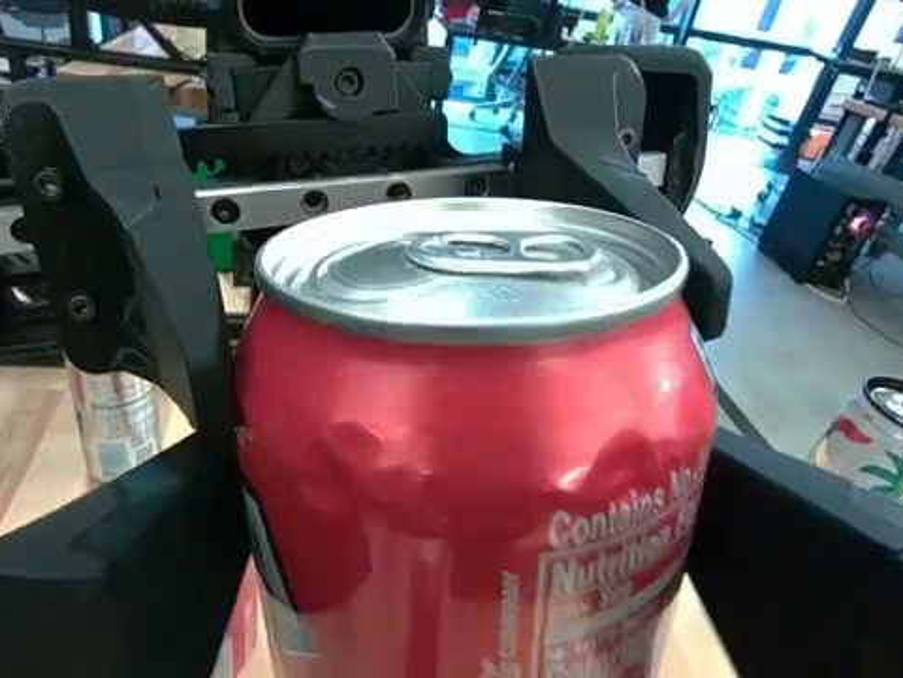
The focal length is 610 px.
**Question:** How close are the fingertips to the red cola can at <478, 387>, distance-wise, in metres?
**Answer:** 0.045 metres

